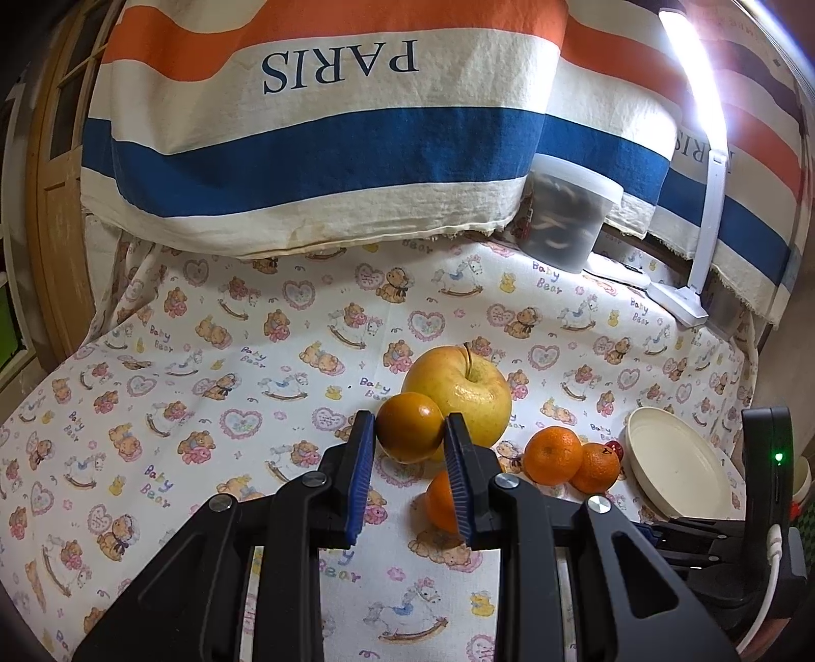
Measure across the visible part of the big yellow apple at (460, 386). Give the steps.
Actual span ≈ 8.1 cm
Edge pixels: (419, 357), (508, 421)
Apparent span = √((508 − 419)² + (421 − 357)²) = 110 px
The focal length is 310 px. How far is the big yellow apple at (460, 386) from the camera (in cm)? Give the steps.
Distance from the camera = focal length × actual span ÷ apparent span = 310 × 8.1 ÷ 110 = 22.8 cm
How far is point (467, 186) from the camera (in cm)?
22.0
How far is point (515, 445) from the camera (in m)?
0.266
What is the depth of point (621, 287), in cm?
29.8
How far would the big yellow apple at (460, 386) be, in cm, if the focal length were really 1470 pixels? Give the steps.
Distance from the camera = focal length × actual span ÷ apparent span = 1470 × 8.1 ÷ 110 = 108.2 cm
